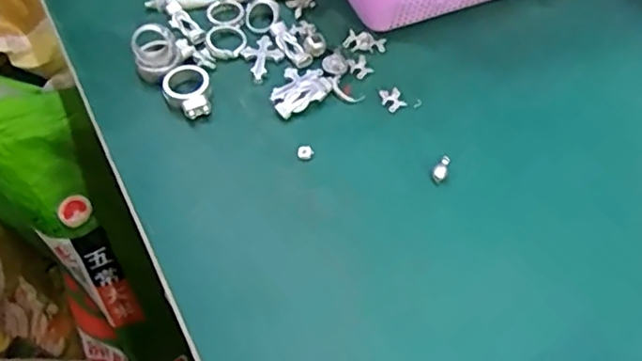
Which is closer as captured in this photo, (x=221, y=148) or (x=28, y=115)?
(x=221, y=148)

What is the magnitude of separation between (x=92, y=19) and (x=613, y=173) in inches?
12.62

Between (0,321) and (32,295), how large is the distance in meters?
0.061

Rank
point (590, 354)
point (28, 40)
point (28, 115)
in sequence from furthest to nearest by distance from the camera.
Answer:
point (28, 40) → point (28, 115) → point (590, 354)

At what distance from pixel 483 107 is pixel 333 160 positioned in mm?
93

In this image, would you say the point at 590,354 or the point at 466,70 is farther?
the point at 466,70

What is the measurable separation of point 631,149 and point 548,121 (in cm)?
4.5

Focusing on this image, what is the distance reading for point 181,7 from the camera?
374 mm

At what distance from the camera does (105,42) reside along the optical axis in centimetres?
36.9

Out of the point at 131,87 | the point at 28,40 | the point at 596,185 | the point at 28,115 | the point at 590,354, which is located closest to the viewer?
the point at 590,354

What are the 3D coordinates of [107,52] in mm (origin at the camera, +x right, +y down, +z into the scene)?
(-130, -78, 364)

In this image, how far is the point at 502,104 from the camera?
0.338 meters

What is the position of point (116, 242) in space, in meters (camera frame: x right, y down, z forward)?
(-0.195, 0.059, 0.573)

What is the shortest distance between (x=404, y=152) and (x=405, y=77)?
5.4 centimetres

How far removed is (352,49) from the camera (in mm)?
357

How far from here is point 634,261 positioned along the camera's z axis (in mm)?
283

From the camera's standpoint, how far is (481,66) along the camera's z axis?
0.355m

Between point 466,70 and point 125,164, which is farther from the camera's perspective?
point 466,70

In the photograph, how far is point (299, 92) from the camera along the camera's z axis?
0.333m

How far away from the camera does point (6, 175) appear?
1.603ft

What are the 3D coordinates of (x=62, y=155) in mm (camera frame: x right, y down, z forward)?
(-212, -20, 491)

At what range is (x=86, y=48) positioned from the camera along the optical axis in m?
0.366
